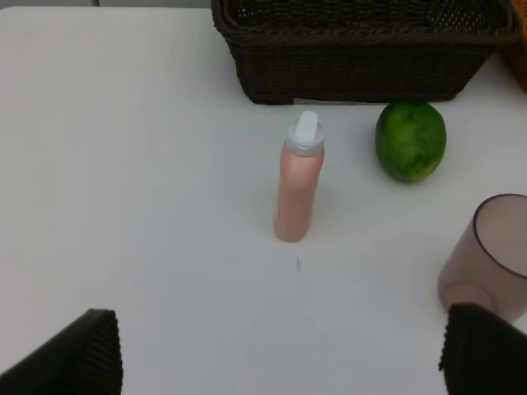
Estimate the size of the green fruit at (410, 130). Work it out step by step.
Physical size ≈ 7.3 cm
Opposite edges: (410, 101), (410, 181)
Apparent size = 181 - 101 = 80 px
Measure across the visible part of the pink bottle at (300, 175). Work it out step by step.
Physical size ≈ 2.8 cm
Opposite edges: (280, 172), (317, 179)
Apparent size = √((317 - 280)² + (179 - 172)²) = 38 px
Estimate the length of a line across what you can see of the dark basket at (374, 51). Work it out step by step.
Physical size ≈ 25.1 cm
Opposite edges: (230, 52), (492, 52)
Apparent size = 492 - 230 = 262 px
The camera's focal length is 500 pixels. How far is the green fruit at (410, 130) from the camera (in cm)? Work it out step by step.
Depth = focal length × physical size / apparent size = 500 × 7.3 / 80 = 45.6 cm
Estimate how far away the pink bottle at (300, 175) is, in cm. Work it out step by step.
Depth = focal length × physical size / apparent size = 500 × 2.8 / 38 = 36.8 cm
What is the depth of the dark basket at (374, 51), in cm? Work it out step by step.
Depth = focal length × physical size / apparent size = 500 × 25.1 / 262 = 47.9 cm
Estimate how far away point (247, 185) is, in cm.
46.9
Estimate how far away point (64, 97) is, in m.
0.520
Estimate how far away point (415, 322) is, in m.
0.398
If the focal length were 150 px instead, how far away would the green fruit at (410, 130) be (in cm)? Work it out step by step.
Depth = focal length × physical size / apparent size = 150 × 7.3 / 80 = 13.7 cm
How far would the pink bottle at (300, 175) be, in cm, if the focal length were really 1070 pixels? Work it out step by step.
Depth = focal length × physical size / apparent size = 1070 × 2.8 / 38 = 78.8 cm
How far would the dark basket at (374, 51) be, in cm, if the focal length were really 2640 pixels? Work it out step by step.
Depth = focal length × physical size / apparent size = 2640 × 25.1 / 262 = 252.9 cm
